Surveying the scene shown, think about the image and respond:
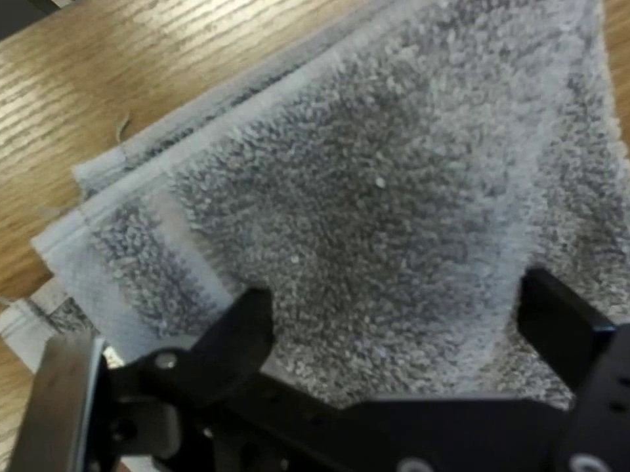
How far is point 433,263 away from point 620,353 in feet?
0.199

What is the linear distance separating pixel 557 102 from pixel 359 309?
0.303 ft

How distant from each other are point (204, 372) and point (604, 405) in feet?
0.257

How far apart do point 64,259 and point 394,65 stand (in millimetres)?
116

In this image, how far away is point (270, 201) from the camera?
0.152 meters

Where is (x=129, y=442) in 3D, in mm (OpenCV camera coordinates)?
(-32, 36, 83)

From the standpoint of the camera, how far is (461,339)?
0.166 m

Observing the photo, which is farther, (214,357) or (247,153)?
(247,153)

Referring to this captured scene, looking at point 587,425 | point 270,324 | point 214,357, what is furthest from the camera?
point 270,324

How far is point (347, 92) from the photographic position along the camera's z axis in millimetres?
147

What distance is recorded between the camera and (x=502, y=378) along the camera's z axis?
174 mm

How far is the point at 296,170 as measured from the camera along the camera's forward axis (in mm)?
151

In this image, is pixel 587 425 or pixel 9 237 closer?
pixel 587 425

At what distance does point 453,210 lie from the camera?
0.155m

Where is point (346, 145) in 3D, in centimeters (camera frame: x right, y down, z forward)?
(1.0, -2.8, 15.0)

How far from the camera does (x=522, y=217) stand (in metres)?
0.161

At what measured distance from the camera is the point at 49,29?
13.8cm

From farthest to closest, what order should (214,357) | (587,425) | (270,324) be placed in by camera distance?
(270,324)
(214,357)
(587,425)

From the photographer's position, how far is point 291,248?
156 millimetres

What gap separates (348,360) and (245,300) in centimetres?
4.7

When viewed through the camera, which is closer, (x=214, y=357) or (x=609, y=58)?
(x=214, y=357)

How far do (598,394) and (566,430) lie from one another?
0.016m

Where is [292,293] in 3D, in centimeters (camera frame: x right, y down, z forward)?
(-0.8, 1.9, 15.9)
